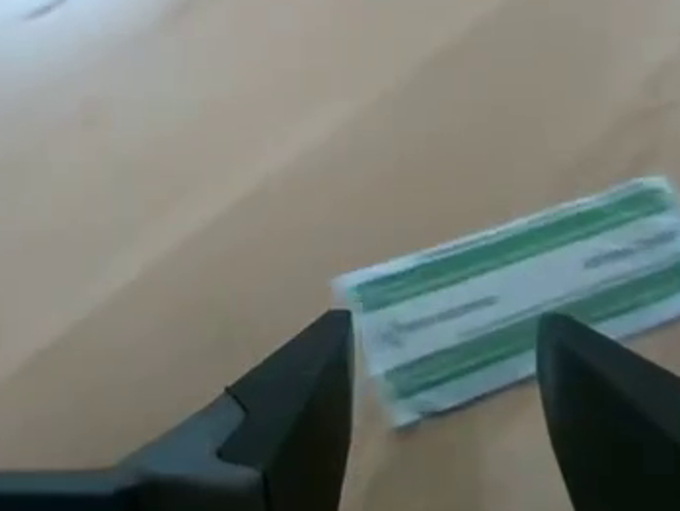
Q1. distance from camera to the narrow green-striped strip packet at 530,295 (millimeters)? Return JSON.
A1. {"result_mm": 144}

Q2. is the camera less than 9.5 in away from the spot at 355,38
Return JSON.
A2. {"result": true}

